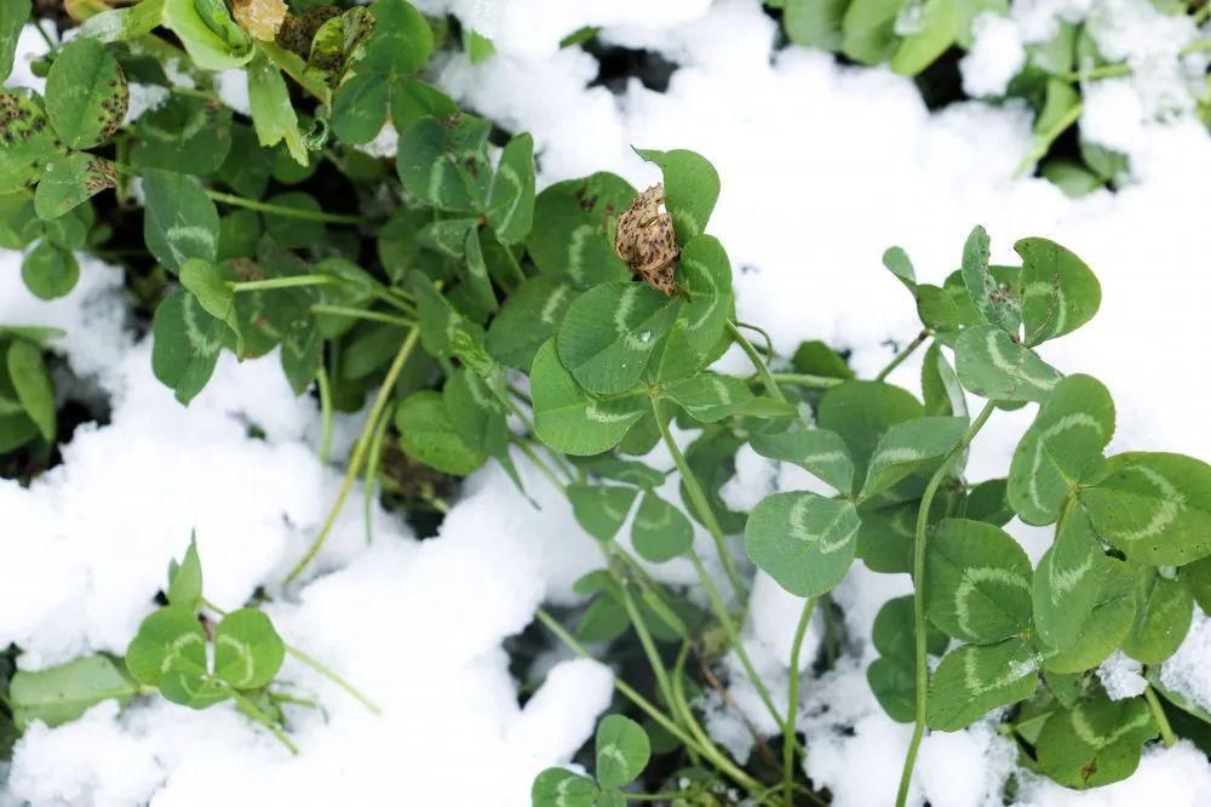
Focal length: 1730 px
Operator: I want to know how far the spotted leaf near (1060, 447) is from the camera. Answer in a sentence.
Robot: The camera is separated from the spotted leaf near (1060, 447) by 28 cm.
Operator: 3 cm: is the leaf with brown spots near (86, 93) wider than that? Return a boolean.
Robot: False
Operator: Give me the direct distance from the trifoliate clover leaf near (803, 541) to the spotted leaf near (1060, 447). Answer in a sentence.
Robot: The trifoliate clover leaf near (803, 541) and the spotted leaf near (1060, 447) are 4 cm apart.
